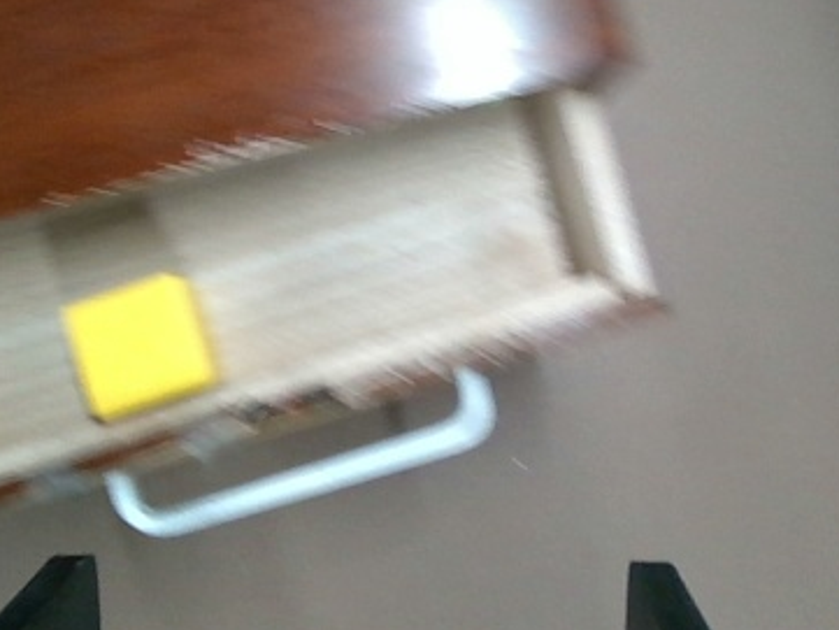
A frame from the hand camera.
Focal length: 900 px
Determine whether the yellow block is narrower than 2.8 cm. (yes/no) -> No
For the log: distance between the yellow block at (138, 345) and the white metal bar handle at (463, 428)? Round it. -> That's roughly 15 cm.
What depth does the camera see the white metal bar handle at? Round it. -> Roughly 42 cm from the viewpoint.
